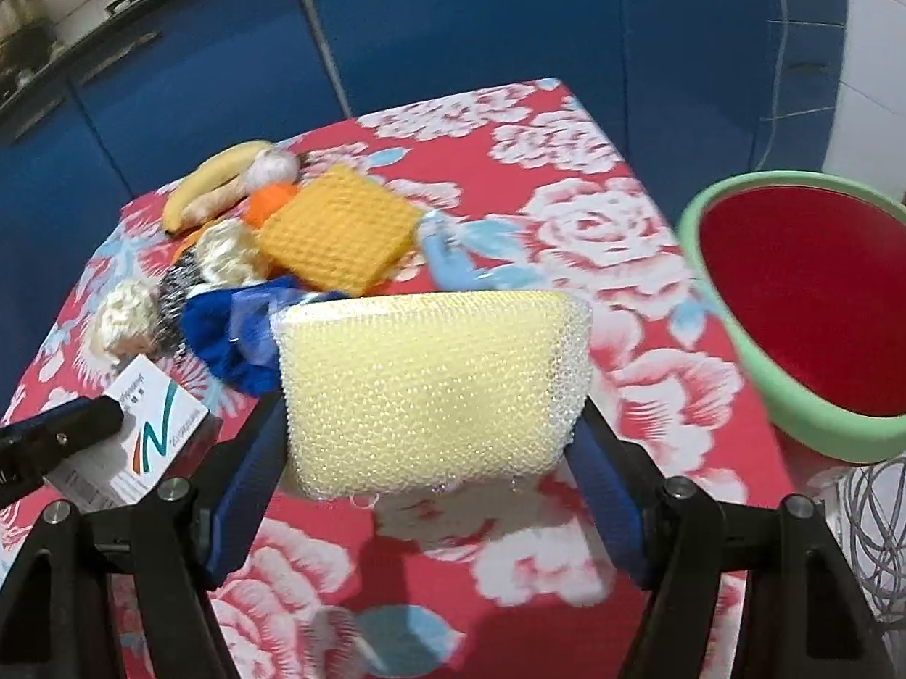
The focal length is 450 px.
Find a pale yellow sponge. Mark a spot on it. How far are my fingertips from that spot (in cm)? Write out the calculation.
Where the fingertips would meet: pixel (433, 404), depth ~ 12.9 cm
Pale yellow sponge: pixel (425, 389), depth ~ 10.4 cm
Ahead = object depth - fingertip depth = 10.4 - 12.9 = -2.5 cm
Right of the fingertips ~ -0.2 cm
Down from the fingertips ~ -1.1 cm
Distance = sqrt(ahead**2 + right**2 + down**2) = sqrt((-2.5)**2 + (-0.2)**2 + (-1.1)**2) = 2.7 cm
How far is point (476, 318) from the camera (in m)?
0.11
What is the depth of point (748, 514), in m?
0.06
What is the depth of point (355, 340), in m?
0.11
